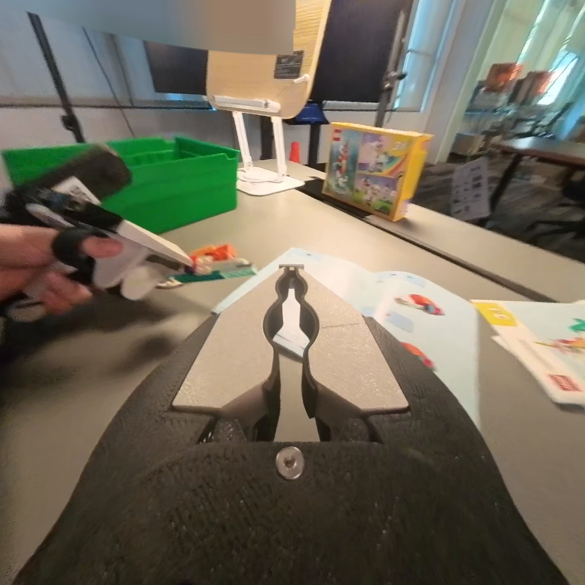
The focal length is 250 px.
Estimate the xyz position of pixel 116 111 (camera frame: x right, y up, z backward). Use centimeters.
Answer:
(-154.5, 159.3, -215.5)

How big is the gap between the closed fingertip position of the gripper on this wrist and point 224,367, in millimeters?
89

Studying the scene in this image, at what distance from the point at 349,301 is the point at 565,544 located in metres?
0.21

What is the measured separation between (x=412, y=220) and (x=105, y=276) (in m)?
0.50

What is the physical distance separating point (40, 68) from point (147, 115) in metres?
0.70

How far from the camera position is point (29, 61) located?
177.2cm

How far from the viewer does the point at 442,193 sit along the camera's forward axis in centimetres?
312.2

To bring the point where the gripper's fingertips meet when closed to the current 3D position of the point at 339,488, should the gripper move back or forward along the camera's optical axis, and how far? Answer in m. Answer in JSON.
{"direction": "back", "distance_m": 0.107}

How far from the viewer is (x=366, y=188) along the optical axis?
488 millimetres

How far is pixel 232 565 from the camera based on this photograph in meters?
0.04

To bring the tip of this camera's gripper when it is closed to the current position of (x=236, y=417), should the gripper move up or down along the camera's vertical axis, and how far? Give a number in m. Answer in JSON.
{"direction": "down", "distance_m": 0.047}

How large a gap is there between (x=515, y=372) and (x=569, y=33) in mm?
7569

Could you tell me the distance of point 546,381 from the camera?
0.21 metres

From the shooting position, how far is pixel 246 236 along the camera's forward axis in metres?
0.40

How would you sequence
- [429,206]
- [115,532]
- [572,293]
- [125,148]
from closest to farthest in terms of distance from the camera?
[115,532] < [572,293] < [125,148] < [429,206]

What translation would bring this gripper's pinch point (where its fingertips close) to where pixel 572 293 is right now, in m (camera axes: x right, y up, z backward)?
(0.357, -0.015, -0.160)

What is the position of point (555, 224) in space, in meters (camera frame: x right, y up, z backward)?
(2.287, 0.594, -2.131)

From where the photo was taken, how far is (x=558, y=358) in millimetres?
229

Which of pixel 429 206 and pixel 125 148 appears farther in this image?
pixel 429 206

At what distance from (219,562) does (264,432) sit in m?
0.15

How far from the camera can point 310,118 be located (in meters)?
1.55

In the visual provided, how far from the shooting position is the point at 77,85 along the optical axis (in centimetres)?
195.3

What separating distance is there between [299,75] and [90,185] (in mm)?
401

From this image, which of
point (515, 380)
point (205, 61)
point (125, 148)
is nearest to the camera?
point (515, 380)

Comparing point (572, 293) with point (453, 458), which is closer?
point (453, 458)

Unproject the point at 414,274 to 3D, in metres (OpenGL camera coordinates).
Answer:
(0.167, 0.024, -0.336)

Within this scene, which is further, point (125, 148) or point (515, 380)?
point (125, 148)
